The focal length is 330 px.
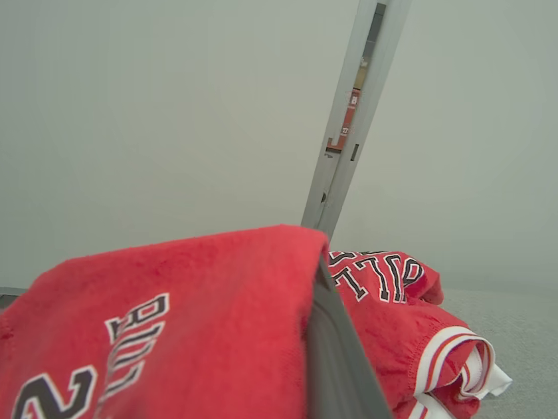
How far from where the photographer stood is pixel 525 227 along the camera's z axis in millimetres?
799

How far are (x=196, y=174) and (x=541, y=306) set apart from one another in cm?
61.7

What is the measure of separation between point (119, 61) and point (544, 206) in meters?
0.974

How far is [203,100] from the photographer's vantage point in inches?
22.59

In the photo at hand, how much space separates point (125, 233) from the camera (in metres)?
0.658

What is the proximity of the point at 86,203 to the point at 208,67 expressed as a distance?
13.58 inches

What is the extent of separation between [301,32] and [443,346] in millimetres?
512

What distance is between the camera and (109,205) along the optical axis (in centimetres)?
62.8

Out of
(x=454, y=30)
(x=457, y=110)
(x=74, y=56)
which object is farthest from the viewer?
(x=457, y=110)

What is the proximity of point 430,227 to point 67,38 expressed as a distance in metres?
0.796

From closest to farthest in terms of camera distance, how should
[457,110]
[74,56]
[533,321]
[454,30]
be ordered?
[533,321], [74,56], [454,30], [457,110]

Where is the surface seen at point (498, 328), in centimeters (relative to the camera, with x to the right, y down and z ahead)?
(28.7, 15.6, 41.5)

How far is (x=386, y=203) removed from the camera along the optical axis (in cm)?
71.7

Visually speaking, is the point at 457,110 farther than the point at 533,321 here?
Yes

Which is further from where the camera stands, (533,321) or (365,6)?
(365,6)

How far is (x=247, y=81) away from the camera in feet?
1.873

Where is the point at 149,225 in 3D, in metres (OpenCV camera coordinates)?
(-0.262, 0.033, 0.659)

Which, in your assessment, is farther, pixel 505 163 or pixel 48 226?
pixel 505 163

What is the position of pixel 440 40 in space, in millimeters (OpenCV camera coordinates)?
(295, -308, 584)

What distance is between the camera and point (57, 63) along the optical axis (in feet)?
1.680

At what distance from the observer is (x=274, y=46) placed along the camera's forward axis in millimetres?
553

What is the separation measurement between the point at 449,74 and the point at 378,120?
15.5 cm

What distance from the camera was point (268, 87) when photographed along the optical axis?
0.582 m
